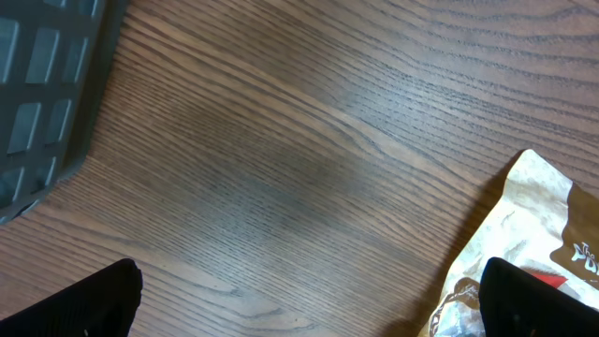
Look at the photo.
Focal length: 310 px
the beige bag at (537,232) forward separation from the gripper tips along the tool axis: 8.3 cm
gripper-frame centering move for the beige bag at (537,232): right: 15.0 cm; down: 4.8 cm
